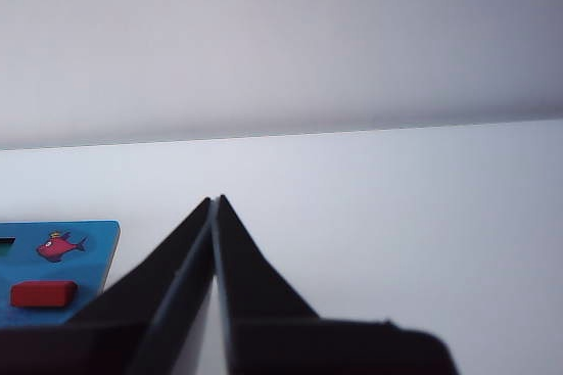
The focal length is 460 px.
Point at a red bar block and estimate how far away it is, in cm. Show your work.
Position in the image: (44, 293)
Edge pixels: (10, 294), (75, 294)
Apparent size = 75 − 10 = 65 px
Actual size ≈ 3.5 cm
Distance = focal length × actual size / apparent size = 460 × 3.5 / 65 = 24.8 cm
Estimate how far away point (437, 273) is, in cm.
34.9
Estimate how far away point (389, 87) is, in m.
0.569
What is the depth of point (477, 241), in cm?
37.5
